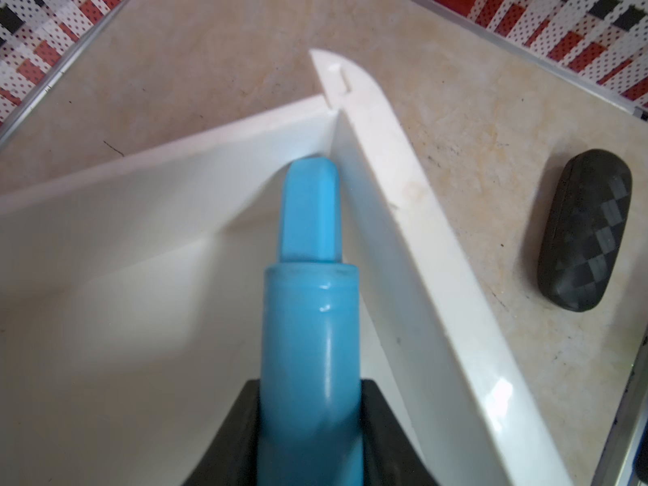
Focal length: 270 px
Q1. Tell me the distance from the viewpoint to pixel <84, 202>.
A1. Maybe 3.1 inches.

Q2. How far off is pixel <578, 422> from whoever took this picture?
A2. Roughly 11.0 inches from the viewpoint.

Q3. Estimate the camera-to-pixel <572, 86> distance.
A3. I'd say 13.8 inches.

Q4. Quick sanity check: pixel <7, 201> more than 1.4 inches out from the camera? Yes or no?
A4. yes

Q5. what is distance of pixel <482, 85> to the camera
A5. I'd estimate 13.4 inches.

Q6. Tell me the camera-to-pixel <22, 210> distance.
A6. Roughly 2.9 inches from the viewpoint.

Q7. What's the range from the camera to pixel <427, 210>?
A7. About 3.0 inches.

